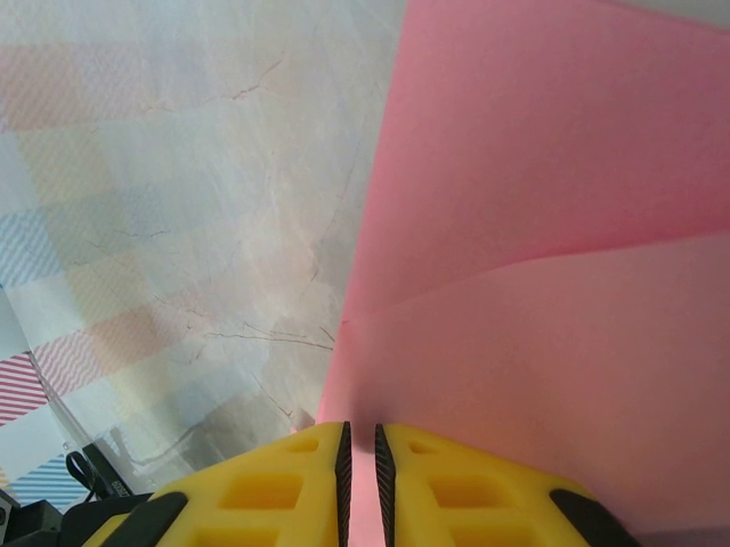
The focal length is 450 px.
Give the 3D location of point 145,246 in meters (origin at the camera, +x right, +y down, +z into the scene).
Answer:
(-0.071, -0.009, 0.147)

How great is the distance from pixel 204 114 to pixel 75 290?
0.197 metres

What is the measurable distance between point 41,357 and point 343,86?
54.2 cm

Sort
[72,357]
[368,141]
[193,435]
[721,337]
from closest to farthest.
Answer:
[721,337]
[368,141]
[193,435]
[72,357]

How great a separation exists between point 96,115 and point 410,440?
132 millimetres

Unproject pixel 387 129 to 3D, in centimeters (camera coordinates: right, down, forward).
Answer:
(0.4, -2.1, 6.5)

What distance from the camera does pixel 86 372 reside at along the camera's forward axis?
12.46 inches

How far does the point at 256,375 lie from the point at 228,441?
0.052m

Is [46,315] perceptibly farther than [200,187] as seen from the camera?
Yes

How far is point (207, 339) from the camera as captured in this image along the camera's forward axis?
0.139 meters

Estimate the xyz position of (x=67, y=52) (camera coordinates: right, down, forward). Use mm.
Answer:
(-87, -67, 133)

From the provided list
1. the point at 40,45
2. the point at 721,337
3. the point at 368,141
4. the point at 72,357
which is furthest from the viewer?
the point at 72,357

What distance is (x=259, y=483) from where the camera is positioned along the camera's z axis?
69 mm

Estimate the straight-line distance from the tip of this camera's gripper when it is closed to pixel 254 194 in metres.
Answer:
0.057

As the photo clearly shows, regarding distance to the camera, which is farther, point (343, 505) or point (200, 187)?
point (200, 187)

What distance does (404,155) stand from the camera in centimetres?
6.4

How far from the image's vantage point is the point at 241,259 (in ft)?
0.351

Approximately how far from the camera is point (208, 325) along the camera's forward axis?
0.135m

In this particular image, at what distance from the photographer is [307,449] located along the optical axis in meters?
0.078

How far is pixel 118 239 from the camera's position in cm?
16.4

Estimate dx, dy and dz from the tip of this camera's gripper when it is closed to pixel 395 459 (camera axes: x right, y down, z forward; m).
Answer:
(0.004, -0.005, -0.020)

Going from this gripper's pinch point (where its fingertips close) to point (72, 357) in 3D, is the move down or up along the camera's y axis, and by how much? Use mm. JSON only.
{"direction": "down", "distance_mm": 27}

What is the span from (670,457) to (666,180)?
0.034 m

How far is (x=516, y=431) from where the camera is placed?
6.9cm

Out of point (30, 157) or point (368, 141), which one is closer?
point (368, 141)

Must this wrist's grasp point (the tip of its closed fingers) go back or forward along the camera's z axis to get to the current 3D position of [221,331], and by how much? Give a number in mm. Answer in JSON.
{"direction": "forward", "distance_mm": 37}
